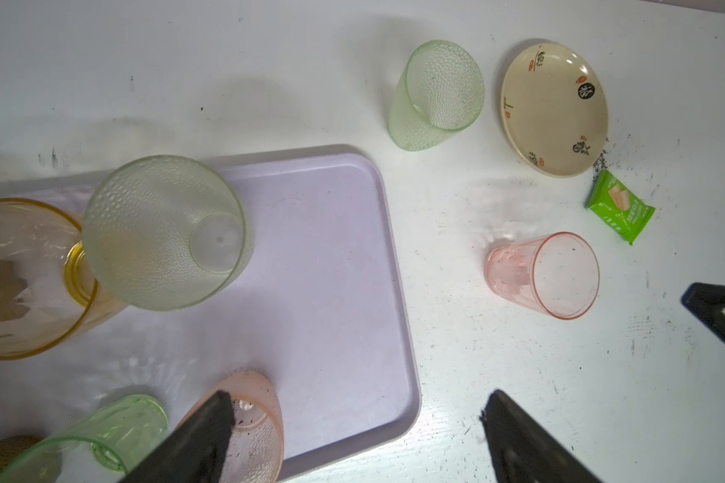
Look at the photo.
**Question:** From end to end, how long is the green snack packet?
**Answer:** It's about 3.1 inches long.

